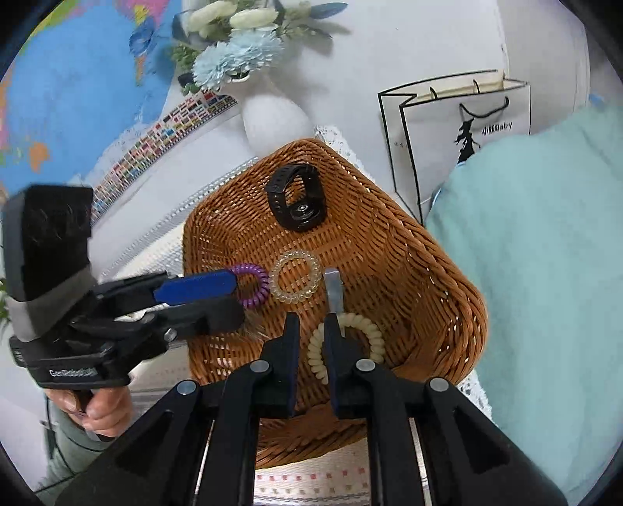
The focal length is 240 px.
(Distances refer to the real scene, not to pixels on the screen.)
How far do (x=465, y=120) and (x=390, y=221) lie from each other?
329 mm

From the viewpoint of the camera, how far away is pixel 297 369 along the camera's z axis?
0.083 metres

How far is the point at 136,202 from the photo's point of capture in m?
0.412

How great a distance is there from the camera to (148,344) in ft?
0.281

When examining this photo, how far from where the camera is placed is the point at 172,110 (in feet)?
0.986

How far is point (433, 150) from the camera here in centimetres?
34.2

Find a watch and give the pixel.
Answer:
(296,198)

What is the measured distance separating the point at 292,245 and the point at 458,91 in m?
0.440

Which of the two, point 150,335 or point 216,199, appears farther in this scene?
point 216,199

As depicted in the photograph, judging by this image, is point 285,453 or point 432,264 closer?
point 285,453

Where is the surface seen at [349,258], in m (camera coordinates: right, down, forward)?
(0.035, -0.001, 0.215)

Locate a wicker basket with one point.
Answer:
[409,272]

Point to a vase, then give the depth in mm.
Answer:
(273, 116), 265 mm

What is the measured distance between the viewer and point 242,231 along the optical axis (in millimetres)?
303

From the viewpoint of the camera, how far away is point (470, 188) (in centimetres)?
17.3

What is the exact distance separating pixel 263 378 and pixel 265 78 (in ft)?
1.039

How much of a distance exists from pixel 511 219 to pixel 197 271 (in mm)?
298

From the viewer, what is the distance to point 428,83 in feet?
1.023

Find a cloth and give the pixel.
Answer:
(312, 483)

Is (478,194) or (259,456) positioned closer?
(259,456)

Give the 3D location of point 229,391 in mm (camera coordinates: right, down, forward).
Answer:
(-26, 42, 65)
